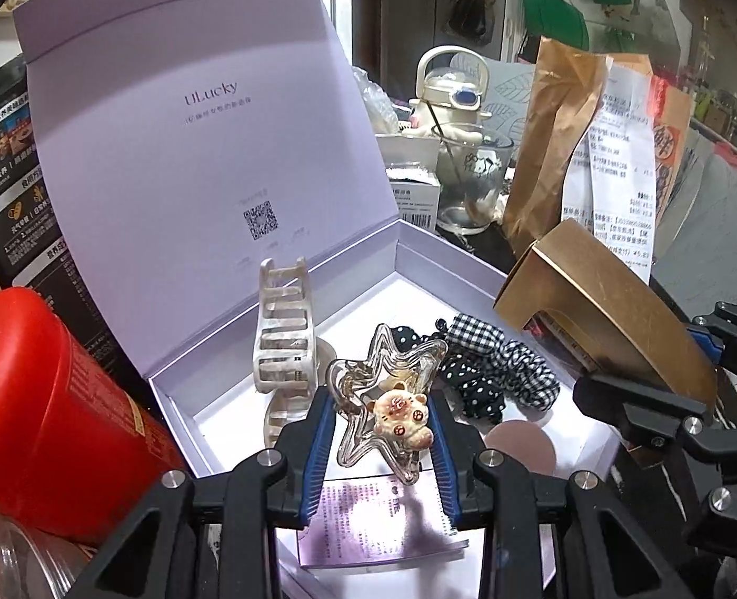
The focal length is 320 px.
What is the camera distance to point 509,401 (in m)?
0.202

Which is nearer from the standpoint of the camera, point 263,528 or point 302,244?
point 263,528

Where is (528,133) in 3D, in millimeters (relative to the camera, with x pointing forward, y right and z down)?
(245, 147, -156)

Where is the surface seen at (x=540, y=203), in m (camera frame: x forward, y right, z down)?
(0.244, 0.149, -0.085)

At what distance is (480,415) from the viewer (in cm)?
18.0

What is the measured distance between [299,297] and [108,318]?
0.377 ft

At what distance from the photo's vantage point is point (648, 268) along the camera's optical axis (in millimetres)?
207

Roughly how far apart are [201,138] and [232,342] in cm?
12.7

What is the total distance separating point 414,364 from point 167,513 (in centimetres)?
9.7

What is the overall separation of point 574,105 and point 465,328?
0.204m

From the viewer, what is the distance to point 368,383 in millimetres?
115

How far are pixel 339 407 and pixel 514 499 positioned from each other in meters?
0.071

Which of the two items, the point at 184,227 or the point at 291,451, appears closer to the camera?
the point at 291,451

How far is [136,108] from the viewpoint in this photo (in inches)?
4.80

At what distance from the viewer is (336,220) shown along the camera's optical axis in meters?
0.222

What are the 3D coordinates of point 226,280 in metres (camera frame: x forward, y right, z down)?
(0.180, -0.085, -0.012)

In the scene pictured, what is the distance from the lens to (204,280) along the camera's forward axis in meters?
0.171

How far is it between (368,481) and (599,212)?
0.258m

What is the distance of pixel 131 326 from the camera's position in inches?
5.71

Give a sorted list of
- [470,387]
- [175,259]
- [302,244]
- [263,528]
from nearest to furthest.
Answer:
[263,528], [175,259], [470,387], [302,244]

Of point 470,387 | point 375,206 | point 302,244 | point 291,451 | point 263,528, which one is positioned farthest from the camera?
point 375,206

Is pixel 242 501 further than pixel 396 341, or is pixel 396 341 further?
pixel 396 341

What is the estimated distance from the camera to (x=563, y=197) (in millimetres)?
208
